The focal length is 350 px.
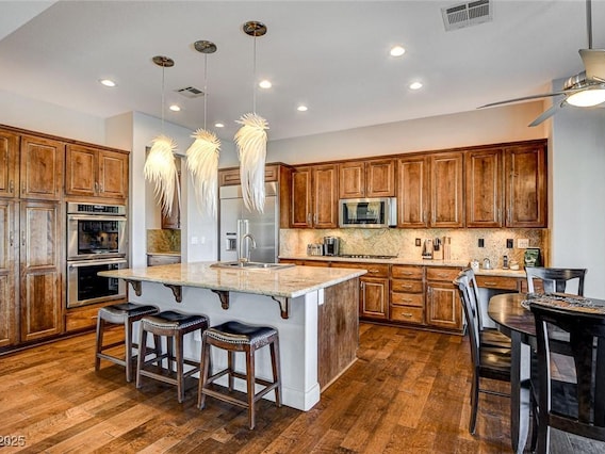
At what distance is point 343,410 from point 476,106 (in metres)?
4.17

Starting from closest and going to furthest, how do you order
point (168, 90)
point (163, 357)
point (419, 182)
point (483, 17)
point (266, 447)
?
point (266, 447), point (483, 17), point (163, 357), point (168, 90), point (419, 182)

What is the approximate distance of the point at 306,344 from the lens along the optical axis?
2.65m

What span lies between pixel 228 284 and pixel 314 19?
2.15 metres

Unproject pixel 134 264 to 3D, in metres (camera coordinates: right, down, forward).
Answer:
(-2.38, 0.54, 5.00)

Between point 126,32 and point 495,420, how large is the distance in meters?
4.18

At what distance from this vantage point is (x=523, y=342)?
194cm

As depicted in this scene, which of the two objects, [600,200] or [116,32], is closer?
[116,32]

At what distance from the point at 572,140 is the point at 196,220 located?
17.2 ft

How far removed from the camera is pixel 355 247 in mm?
5769

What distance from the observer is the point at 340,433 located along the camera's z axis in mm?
2335

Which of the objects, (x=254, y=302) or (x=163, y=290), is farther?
(x=163, y=290)

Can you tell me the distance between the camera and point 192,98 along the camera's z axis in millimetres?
4468

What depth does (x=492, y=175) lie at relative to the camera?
4.51 m

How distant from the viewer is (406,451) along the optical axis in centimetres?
215

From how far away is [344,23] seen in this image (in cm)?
280

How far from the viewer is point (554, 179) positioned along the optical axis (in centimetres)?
389

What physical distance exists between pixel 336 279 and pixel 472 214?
275 centimetres

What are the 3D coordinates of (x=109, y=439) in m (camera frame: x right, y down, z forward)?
(-1.24, 1.36, 2.25)

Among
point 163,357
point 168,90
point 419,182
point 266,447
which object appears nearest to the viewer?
point 266,447

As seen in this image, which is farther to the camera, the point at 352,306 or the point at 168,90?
the point at 168,90

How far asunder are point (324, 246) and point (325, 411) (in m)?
3.39

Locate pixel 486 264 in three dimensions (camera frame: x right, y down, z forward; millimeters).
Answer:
(2465, 508, 4659)
